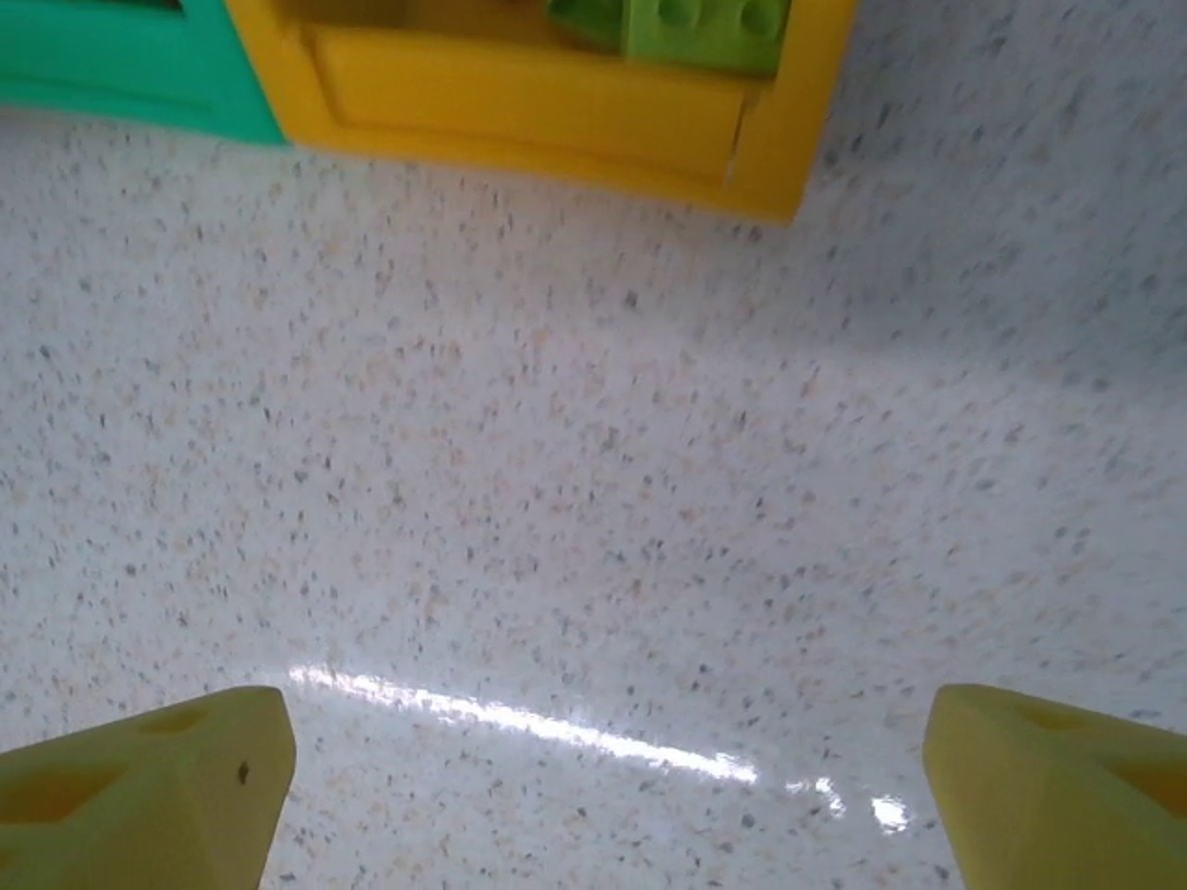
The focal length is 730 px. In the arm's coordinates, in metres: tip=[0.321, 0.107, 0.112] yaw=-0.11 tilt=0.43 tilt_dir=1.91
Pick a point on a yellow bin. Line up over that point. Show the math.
Yellow bin: at (459, 82)
Where the gripper would land: (680, 556)
Gap right in the image ≈ -0.040 m
Gap up in the image ≈ 0.106 m
Image right, in the arm's axes = (cos(yaw), sin(yaw)) = (cos(-0.11), sin(-0.11)) = (0.994, -0.110)
Image up, in the arm's axes = (-sin(yaw), cos(yaw)) = (0.110, 0.994)
Move = gap right · image right + gap up · image up = -0.040 · (0.994, -0.110) + 0.106 · (0.110, 0.994) = (-0.028, 0.110) m
Goal = tip + move = (0.321, 0.107) + (-0.028, 0.110) = (0.293, 0.217) m
Distance to move = √((-0.028)² + 0.110²) = 0.114 m
Lined up to begin with (within 0.02 m)? 0.114 ≥ 0.02, so no
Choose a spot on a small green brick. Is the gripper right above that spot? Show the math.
Small green brick: at (731, 36)
Where the gripper would land: (680, 556)
Gap right in the image ≈ 0.014 m
Gap up in the image ≈ 0.110 m
Image right, in the arm's axes = (cos(yaw), sin(yaw)) = (cos(-0.11), sin(-0.11)) = (0.994, -0.110)
Image up, in the arm's axes = (-sin(yaw), cos(yaw)) = (0.110, 0.994)
Move = gap right · image right + gap up · image up = 0.014 · (0.994, -0.110) + 0.110 · (0.110, 0.994) = (0.026, 0.108) m
Goal = tip + move = (0.321, 0.107) + (0.026, 0.108) = (0.347, 0.215) m
Distance to move = √(0.026² + 0.108²) = 0.111 m
Lined up (within 0.02 m)? 0.111 ≥ 0.02, so no
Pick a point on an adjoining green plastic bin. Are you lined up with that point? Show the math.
Adjoining green plastic bin: at (151, 60)
Where the gripper would land: (680, 556)
Gap right in the image ≈ -0.115 m
Gap up in the image ≈ 0.119 m
Image right, in the arm's axes = (cos(yaw), sin(yaw)) = (cos(-0.11), sin(-0.11)) = (0.994, -0.110)
Image up, in the arm's axes = (-sin(yaw), cos(yaw)) = (0.110, 0.994)
Move = gap right · image right + gap up · image up = -0.115 · (0.994, -0.110) + 0.119 · (0.110, 0.994) = (-0.101, 0.131) m
Goal = tip + move = (0.321, 0.107) + (-0.101, 0.131) = (0.220, 0.238) m
Distance to move = √((-0.101)² + 0.131²) = 0.165 m
Lined up (within 0.02 m)? 0.165 ≥ 0.02, so no
